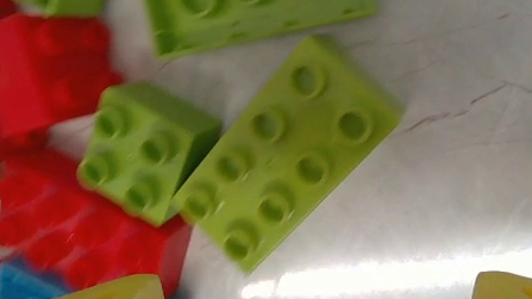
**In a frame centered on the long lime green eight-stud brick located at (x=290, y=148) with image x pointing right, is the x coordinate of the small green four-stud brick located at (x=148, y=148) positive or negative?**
negative

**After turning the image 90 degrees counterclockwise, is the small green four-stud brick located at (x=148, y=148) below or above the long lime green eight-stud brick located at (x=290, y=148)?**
below

